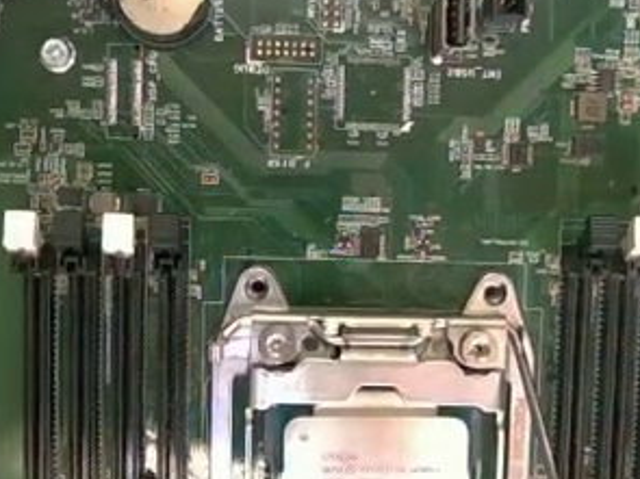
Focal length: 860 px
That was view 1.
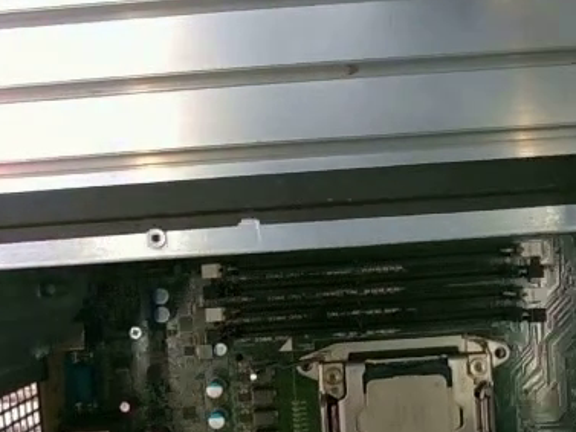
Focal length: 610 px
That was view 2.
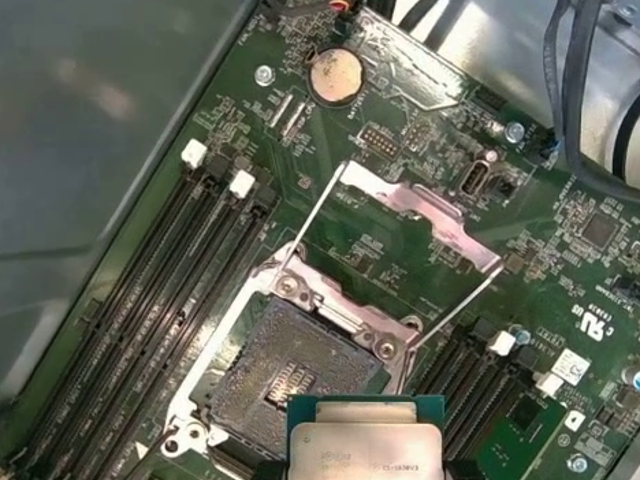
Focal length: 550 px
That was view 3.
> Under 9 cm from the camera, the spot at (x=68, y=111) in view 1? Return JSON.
{"estimate": false}
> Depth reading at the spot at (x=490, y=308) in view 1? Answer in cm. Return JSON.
{"estimate_cm": 20}
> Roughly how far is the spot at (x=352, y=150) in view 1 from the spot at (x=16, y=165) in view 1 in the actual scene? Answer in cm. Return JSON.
{"estimate_cm": 8}
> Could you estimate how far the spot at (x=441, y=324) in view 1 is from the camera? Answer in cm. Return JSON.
{"estimate_cm": 20}
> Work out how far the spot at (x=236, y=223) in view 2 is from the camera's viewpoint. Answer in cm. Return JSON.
{"estimate_cm": 15}
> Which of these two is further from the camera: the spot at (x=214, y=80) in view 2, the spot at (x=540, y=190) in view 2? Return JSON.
{"estimate": "spot at (x=214, y=80) in view 2"}
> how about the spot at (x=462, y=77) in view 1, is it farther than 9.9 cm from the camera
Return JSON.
{"estimate": true}
